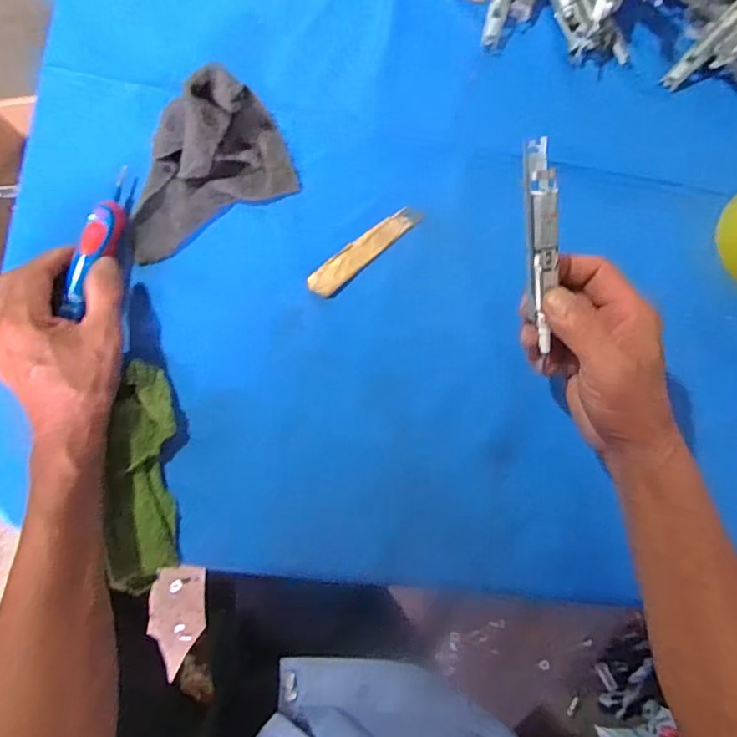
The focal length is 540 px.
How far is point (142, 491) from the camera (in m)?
0.41
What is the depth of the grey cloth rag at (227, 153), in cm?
43.7
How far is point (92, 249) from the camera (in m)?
0.41
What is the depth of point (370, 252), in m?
0.45
